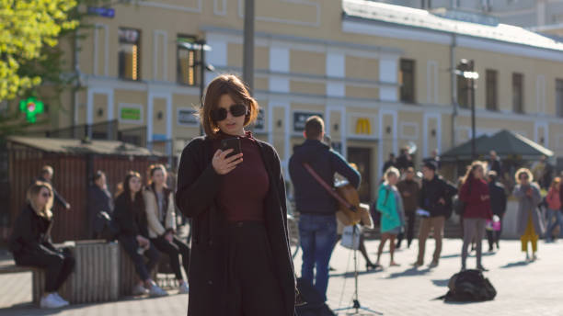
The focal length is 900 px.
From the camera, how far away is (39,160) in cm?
1970

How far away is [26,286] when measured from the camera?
13.4 meters

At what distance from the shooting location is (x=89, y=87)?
1162 inches

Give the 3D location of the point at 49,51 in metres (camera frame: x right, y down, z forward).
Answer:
(-6.57, -3.01, 25.36)

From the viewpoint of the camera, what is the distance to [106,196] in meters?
18.5

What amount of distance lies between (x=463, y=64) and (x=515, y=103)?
17.3m

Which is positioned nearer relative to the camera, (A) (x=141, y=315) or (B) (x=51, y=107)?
(A) (x=141, y=315)

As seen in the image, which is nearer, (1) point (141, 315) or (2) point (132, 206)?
(1) point (141, 315)

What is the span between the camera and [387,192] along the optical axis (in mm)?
16453

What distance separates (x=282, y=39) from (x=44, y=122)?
34.8ft

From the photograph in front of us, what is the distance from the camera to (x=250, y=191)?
4.42 metres

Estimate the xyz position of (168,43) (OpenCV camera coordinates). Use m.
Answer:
(-3.96, -4.02, 31.50)

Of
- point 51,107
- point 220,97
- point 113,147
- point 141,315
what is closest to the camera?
point 220,97

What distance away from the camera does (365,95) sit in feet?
120

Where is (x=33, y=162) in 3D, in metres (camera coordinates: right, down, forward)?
(-5.46, 0.09, 19.75)

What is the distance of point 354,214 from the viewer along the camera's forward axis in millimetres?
9438

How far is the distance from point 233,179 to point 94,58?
85.9ft

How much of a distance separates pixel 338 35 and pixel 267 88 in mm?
4331

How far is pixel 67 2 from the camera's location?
22.6 metres

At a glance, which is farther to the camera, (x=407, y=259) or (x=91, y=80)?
(x=91, y=80)

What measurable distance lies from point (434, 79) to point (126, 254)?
2913cm

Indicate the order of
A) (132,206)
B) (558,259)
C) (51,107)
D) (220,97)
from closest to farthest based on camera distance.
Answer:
(220,97)
(132,206)
(558,259)
(51,107)

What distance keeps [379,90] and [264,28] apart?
6059mm
